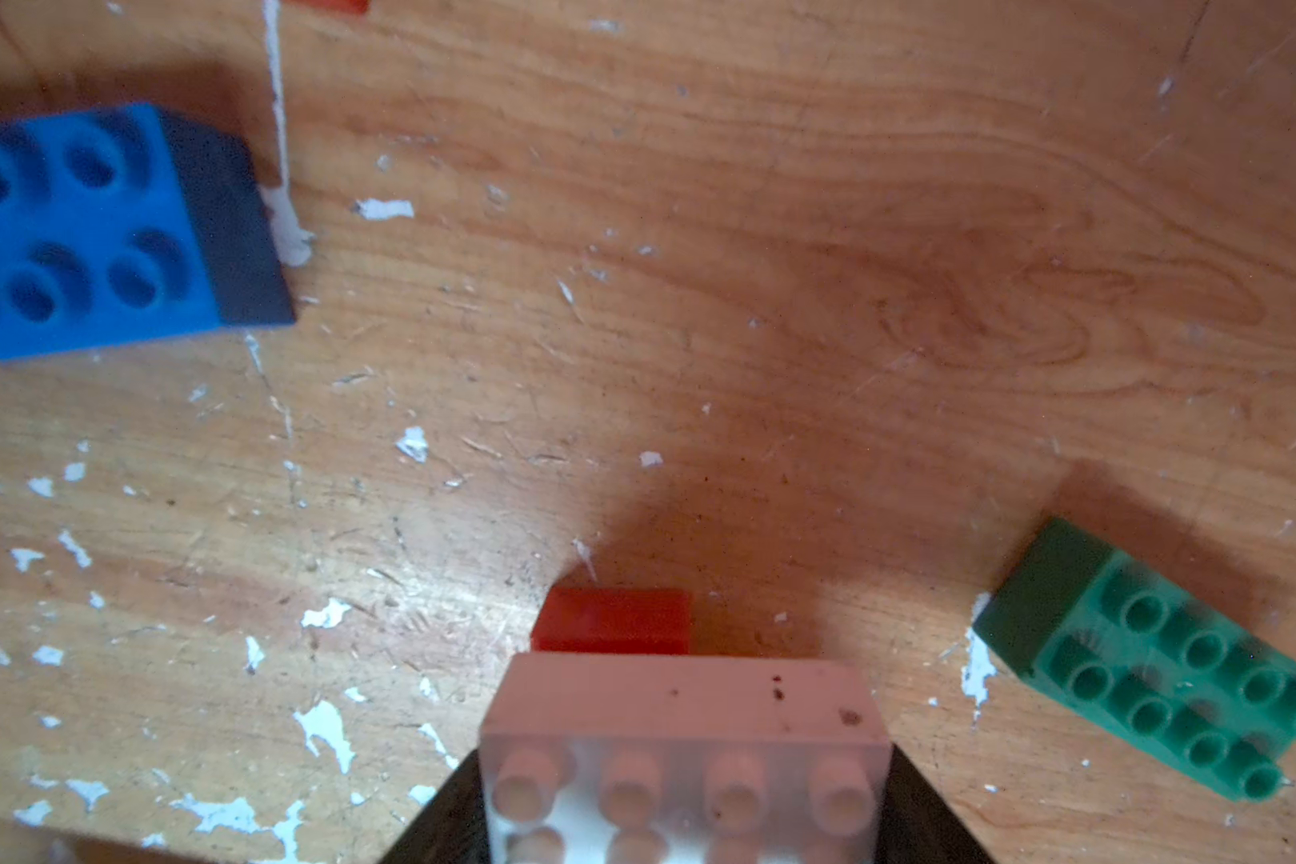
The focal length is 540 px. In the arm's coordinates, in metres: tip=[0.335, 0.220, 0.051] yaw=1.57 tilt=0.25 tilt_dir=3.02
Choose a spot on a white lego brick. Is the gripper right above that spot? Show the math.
White lego brick: at (683, 773)
Going straight down, the gripper lands at: (690, 776)
Gap right in the picture ≈ -0.001 m
Gap up in the picture ≈ 0.011 m
Picture right, in the arm's axes = (cos(yaw), sin(yaw)) = (cos(1.57), sin(1.57)) = (0.001, 1.000)
Picture up, in the arm's axes = (-sin(yaw), cos(yaw)) = (-1.000, 0.001)
Move = gap right × picture right + gap up × picture up = -0.001 × (0.001, 1.000) + 0.011 × (-1.000, 0.001) = (-0.011, -0.001) m
Goal = tip + move = (0.335, 0.220) + (-0.011, -0.001) = (0.324, 0.219) m
Length of the move = √((-0.011)² + (-0.001)²) = 0.011 m
Lined up (within 0.02 m)? 0.011 < 0.02, so yes
